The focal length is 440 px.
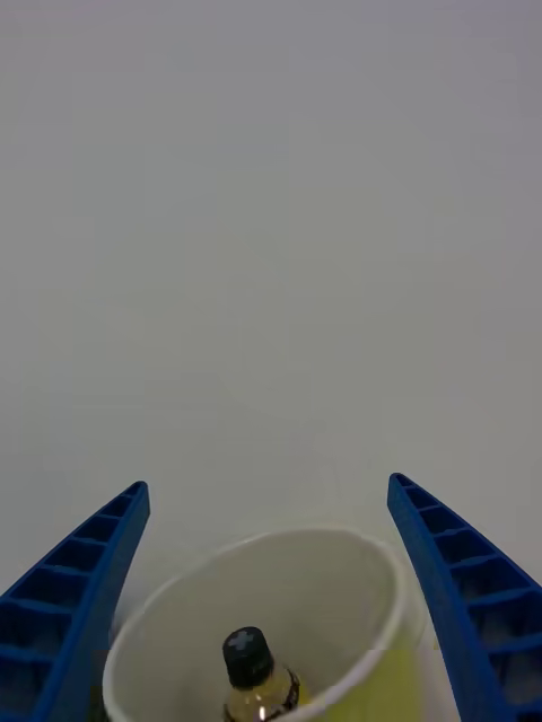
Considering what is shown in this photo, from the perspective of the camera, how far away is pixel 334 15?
38.2 cm

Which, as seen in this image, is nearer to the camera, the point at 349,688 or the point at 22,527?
the point at 349,688

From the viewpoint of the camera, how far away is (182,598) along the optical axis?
331 millimetres

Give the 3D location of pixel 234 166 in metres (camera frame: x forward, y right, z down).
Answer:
(0.389, -0.031, -0.173)

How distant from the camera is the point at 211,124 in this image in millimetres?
391

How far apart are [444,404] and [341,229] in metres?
0.173

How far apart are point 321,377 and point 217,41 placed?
1.023ft

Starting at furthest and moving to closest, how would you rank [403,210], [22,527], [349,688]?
1. [22,527]
2. [403,210]
3. [349,688]

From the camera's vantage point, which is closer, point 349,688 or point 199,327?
point 349,688

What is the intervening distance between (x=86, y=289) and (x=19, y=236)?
7.9cm

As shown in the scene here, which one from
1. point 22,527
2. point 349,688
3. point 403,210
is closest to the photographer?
point 349,688

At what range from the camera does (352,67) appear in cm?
38.2

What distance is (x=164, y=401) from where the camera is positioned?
1.281ft

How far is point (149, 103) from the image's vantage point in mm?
392

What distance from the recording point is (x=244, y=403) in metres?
0.386

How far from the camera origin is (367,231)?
37.7cm

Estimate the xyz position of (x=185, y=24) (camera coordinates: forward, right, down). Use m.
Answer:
(0.389, -0.074, -0.300)

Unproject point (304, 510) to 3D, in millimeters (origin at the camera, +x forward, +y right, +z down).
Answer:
(398, 31, 134)

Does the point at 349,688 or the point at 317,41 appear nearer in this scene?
the point at 349,688

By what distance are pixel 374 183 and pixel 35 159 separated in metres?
0.302

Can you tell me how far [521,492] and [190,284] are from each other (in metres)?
0.341

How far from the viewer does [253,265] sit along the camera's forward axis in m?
0.382

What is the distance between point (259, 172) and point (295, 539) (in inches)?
12.27
